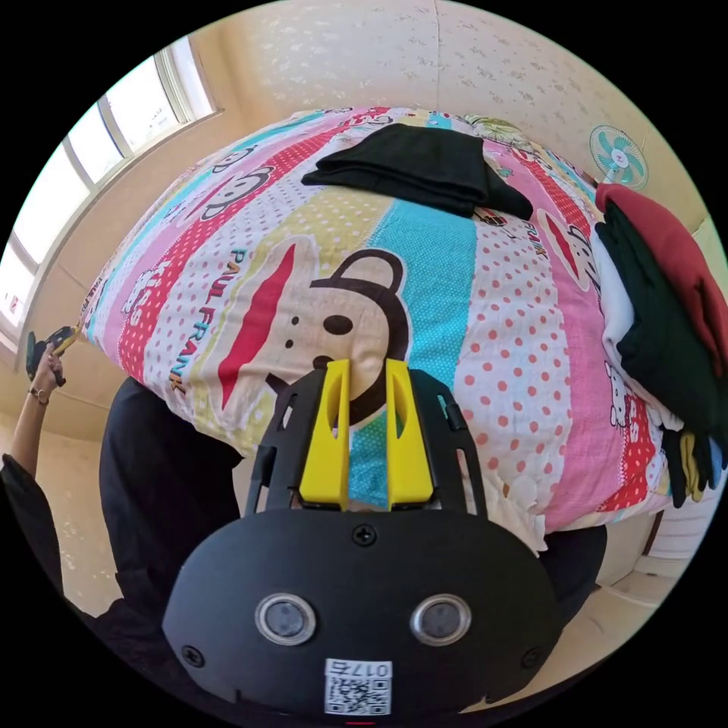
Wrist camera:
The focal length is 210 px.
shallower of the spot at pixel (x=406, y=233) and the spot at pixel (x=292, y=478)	The spot at pixel (x=292, y=478).
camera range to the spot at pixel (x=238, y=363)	0.152 m.
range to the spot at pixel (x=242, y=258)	0.187 m.
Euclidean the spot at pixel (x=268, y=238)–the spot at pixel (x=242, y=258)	0.037 m.
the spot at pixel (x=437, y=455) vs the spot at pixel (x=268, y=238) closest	The spot at pixel (x=437, y=455).
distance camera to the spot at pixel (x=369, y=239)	0.187 m.
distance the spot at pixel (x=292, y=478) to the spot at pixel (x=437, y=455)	0.051 m.
